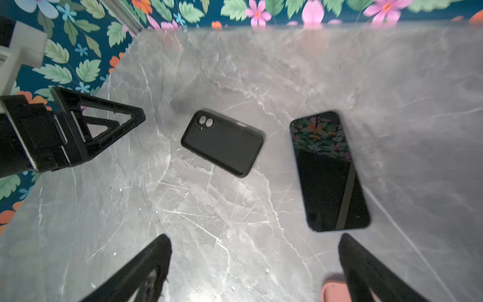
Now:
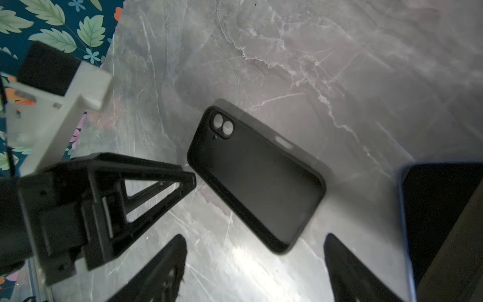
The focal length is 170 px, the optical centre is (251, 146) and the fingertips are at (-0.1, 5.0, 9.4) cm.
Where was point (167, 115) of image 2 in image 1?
[162, 122]
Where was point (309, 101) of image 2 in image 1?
[254, 104]
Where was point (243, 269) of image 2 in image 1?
[220, 197]
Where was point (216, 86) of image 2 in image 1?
[201, 101]
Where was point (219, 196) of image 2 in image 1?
[204, 158]
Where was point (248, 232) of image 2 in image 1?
[222, 174]
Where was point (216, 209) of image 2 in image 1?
[201, 170]
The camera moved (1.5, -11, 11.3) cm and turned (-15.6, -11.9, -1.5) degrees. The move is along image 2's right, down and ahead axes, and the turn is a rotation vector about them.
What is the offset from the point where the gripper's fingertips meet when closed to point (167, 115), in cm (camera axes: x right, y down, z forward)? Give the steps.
Same point in image 1: (162, 122)
Lens distortion: small
With the camera's turn undone = (162, 122) rotated by (15.6, 11.9, 1.5) degrees = (200, 74)
Parallax in y = 74 - 115 = -41 px
Pixels from centre = 74 - 146 = -72 px
Depth = (focal length * move down - pixels from centre * move ahead) / parallax = (170 * (-11) - (-72) * 11.3) / (-41) = (-1870 - (-813.6)) / (-41) = -1056.4 / (-41) = 25.8 cm
Right of the camera ~ -12.9 cm
Down from the camera ~ -4.5 cm
From the fingertips = (right, down, depth) - fingertips = (-12.9, -4.5, 25.8) - (-0.1, 5.0, 9.4) = (-12.8, -9.5, 16.4) cm
Would closing now pinch that exact spot? no
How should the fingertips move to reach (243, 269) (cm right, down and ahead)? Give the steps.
Same point in image 1: (220, 197)
Lens distortion: small
With the camera's turn undone = (220, 197) rotated by (15.6, 11.9, 1.5) degrees = (256, 148)
Parallax in y = 148 - 269 = -121 px
Pixels from centre = 148 - 146 = 2 px
Depth = (focal length * move down - pixels from centre * move ahead) / parallax = (170 * (-11) - 2 * 11.3) / (-121) = (-1870 - 22.6) / (-121) = -1892.6 / (-121) = 15.6 cm
Right of the camera ~ -0.8 cm
Down from the camera ~ 10.7 cm
From the fingertips = (right, down, depth) - fingertips = (-0.8, 10.7, 15.6) - (-0.1, 5.0, 9.4) = (-0.7, 5.7, 6.2) cm
Would closing now pinch that exact spot? no
